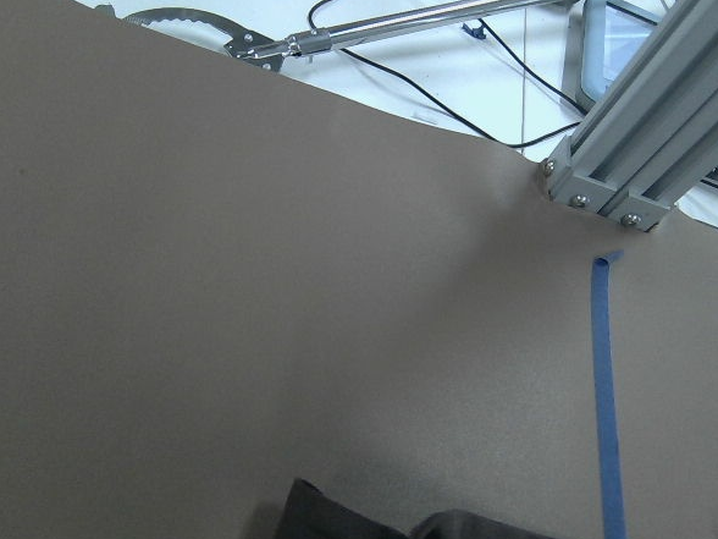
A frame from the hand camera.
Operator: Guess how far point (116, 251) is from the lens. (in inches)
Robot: 9.4 inches.
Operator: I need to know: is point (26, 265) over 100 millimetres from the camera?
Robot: Yes.
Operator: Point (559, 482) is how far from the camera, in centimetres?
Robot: 23.5 centimetres.
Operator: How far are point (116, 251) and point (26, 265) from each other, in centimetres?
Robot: 3.3 centimetres.
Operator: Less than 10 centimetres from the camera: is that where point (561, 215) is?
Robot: No.
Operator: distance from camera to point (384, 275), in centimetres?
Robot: 26.8 centimetres.
